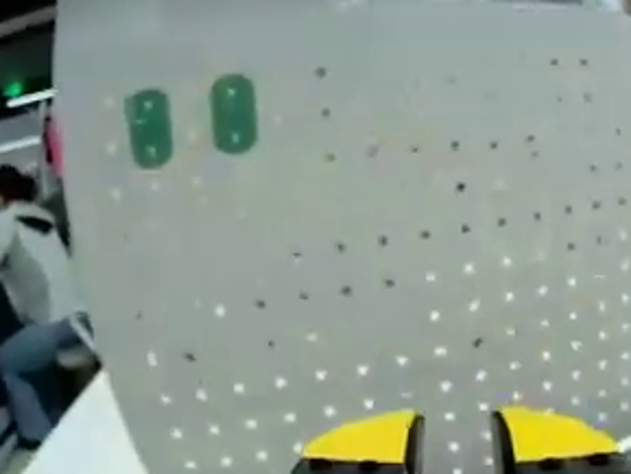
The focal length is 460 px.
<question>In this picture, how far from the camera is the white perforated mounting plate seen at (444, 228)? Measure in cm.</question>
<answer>27.2</answer>
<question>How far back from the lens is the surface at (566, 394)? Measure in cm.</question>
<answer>29.7</answer>
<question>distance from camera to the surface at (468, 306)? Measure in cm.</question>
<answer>28.0</answer>
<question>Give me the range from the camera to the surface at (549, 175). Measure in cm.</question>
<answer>27.2</answer>
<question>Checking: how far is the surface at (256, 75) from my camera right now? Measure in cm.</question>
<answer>25.3</answer>
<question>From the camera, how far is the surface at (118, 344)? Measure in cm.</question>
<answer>27.0</answer>
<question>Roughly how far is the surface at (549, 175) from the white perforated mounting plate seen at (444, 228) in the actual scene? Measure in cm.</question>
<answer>8.1</answer>
